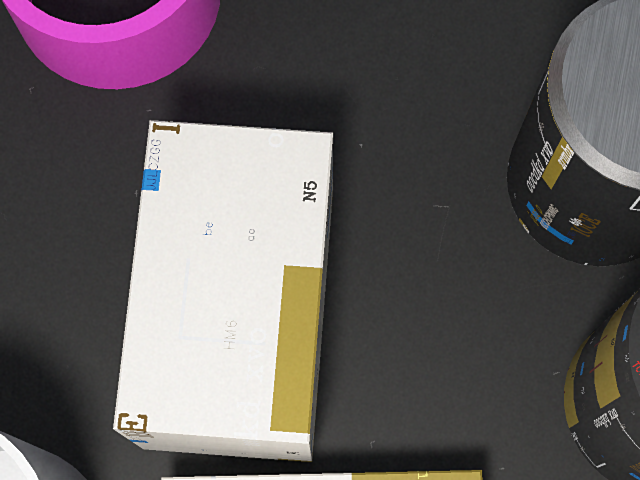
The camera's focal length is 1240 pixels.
Find the true width of the box located at (227,292). [millimetres] 69 millimeters
For this image, determine the depth of the box located at (227,292). [millimetres] 435 millimeters
longest dimension the box located at (227,292)
[millimetres] 126 millimeters
